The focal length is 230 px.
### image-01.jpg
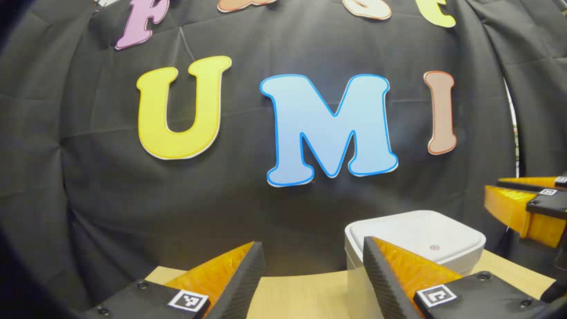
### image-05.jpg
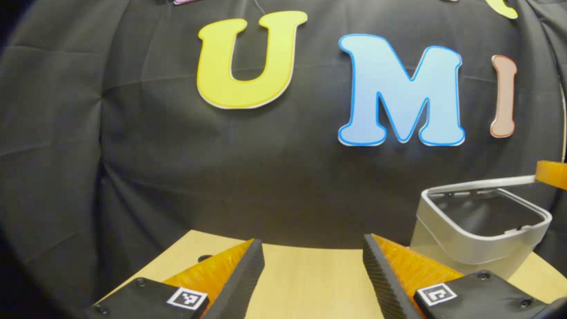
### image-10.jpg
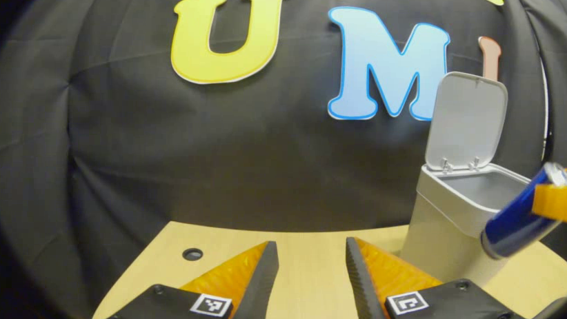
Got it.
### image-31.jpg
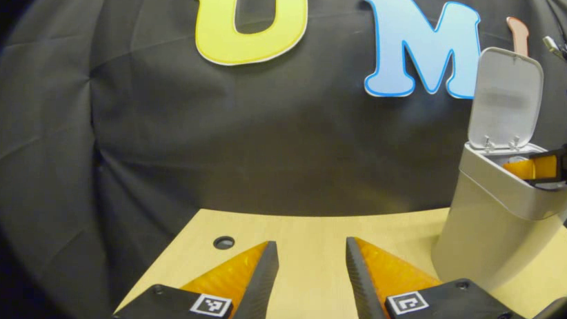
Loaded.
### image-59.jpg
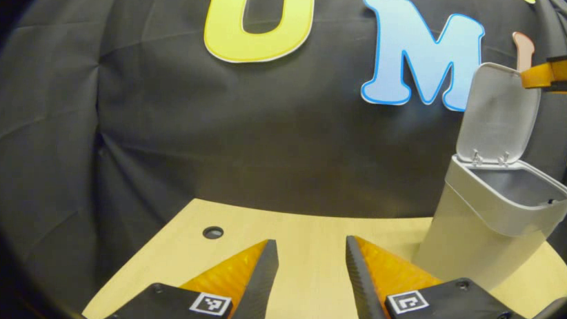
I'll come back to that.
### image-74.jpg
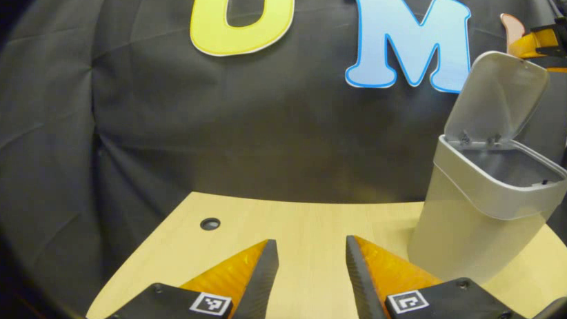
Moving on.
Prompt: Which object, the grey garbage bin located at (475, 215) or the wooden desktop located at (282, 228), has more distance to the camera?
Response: wooden desktop

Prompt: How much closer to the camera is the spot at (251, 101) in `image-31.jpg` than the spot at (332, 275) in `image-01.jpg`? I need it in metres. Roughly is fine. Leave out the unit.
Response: 0.11

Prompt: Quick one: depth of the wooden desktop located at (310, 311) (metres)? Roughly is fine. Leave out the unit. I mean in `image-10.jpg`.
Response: 0.34

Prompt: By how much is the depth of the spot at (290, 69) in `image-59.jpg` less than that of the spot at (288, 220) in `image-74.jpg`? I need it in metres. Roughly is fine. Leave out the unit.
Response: 0.09

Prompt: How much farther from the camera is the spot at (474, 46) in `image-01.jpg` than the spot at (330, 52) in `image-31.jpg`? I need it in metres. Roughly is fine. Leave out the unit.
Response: 0.15

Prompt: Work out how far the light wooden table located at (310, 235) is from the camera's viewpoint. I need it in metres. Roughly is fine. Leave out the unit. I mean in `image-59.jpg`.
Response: 0.55

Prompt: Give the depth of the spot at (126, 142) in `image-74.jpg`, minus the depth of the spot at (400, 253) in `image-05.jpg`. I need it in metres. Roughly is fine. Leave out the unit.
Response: 0.58

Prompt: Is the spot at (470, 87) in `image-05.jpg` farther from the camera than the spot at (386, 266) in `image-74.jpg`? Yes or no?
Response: yes

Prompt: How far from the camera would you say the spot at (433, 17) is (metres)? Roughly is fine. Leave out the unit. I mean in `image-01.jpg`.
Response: 0.59

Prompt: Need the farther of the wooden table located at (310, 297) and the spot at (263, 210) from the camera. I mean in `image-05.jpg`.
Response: spot at (263, 210)

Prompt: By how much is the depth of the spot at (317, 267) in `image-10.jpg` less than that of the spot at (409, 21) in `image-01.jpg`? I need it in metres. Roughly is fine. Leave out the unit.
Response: 0.12

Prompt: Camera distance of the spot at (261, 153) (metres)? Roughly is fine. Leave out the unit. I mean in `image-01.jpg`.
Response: 0.61

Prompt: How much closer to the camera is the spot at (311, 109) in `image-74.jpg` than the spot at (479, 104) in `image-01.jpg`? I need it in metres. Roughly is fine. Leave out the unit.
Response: 0.09

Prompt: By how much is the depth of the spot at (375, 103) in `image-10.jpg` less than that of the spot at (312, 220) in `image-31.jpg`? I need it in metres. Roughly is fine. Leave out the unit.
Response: 0.11

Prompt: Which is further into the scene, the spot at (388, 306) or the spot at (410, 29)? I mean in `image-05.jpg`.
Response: spot at (410, 29)

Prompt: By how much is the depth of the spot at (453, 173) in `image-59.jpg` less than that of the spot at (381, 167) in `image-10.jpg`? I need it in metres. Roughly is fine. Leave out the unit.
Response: 0.25

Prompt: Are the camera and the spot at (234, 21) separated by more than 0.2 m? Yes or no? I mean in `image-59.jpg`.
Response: yes

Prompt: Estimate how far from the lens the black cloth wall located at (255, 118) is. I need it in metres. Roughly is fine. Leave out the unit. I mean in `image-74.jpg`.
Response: 0.57

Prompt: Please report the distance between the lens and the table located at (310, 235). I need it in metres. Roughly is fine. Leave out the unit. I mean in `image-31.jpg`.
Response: 0.54

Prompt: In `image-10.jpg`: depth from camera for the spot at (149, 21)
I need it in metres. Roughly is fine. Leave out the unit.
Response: 0.47

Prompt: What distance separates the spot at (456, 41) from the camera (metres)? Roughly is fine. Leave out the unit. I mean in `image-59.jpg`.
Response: 0.36

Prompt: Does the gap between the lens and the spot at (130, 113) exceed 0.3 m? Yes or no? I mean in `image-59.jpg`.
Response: yes

